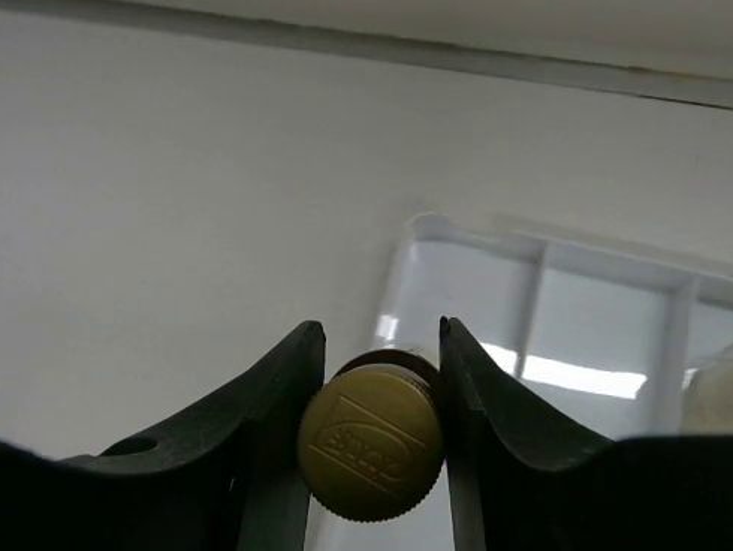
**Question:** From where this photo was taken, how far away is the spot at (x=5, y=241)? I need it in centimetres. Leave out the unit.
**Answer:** 39.8

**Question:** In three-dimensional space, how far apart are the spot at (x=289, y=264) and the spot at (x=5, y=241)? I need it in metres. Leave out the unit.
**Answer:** 0.191

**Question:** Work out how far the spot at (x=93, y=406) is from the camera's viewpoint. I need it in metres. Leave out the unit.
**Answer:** 0.359

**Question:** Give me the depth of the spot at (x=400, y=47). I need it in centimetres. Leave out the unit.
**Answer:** 41.8

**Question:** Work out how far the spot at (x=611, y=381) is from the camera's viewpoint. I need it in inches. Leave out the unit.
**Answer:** 12.8

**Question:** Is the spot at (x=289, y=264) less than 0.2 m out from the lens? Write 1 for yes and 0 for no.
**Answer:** 0

